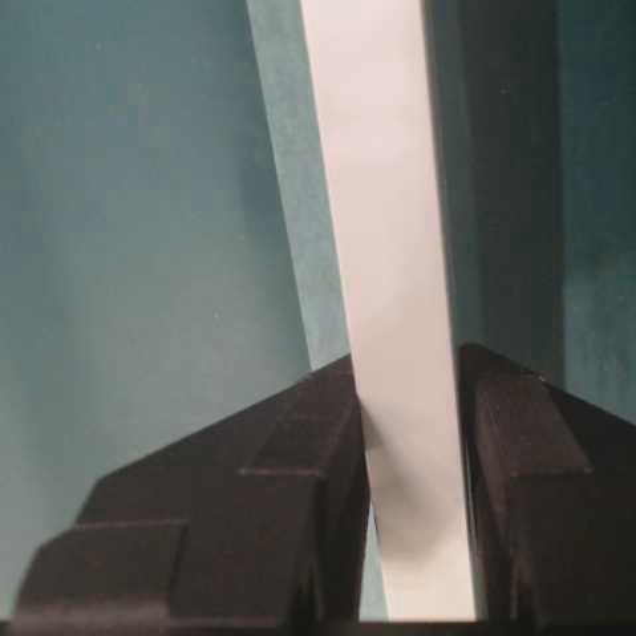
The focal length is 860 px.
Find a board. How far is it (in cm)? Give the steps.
Pixel: (377, 198)
Edge pixels: (345, 313), (448, 303)
Size in the image = √((448 - 345)² + (313 - 303)²) = 103 px
Physical size ≈ 1.4 cm
Distance from the camera = focal length × physical size / size in the image = 860 × 1.4 / 103 = 11.7 cm
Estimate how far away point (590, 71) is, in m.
0.15
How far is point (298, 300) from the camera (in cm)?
17.1
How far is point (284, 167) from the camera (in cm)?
15.5
